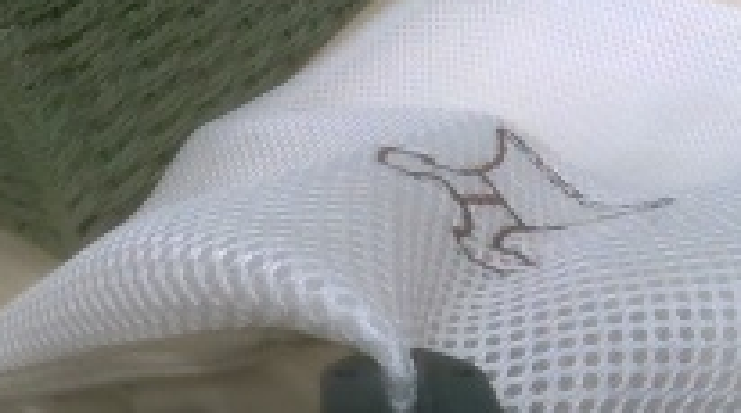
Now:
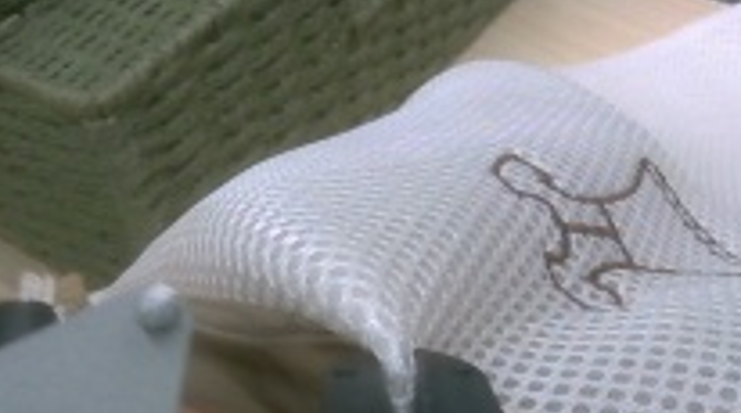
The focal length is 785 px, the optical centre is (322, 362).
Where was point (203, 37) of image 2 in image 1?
out of view
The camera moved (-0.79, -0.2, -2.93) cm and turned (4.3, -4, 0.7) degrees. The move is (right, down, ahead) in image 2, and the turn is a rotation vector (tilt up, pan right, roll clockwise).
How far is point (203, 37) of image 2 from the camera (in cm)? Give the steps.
Match in image 1: out of view, so can't triangulate
Estimated depth: about 26.8 cm
